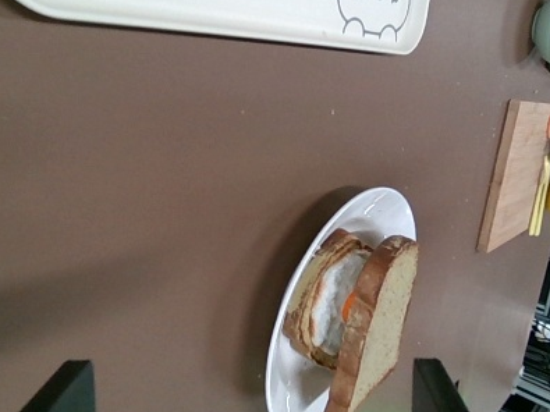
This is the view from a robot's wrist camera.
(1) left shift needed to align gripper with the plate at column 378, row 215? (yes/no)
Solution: No.
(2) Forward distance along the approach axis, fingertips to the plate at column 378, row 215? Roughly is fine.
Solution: To be level with the plate at column 378, row 215, the gripper must still advance 309 mm.
